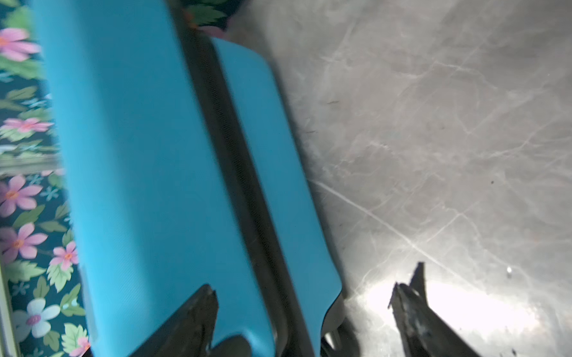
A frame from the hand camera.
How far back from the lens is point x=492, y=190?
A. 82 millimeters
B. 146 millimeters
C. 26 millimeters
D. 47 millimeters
B.

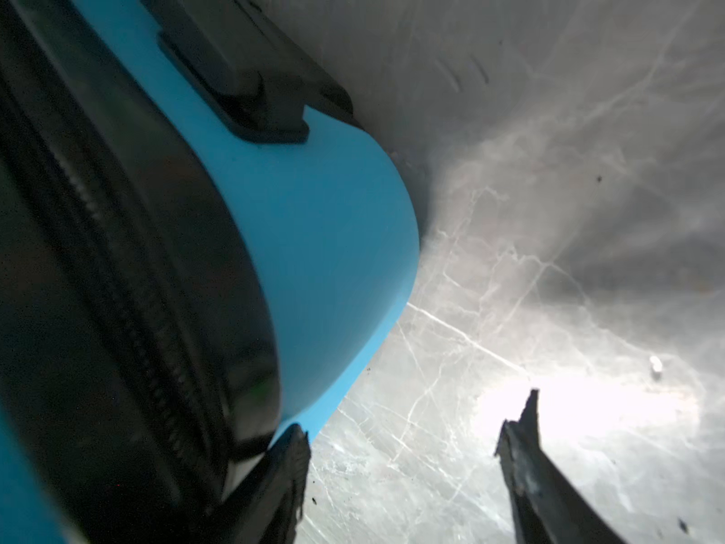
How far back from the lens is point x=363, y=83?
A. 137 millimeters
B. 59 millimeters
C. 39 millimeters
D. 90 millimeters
A.

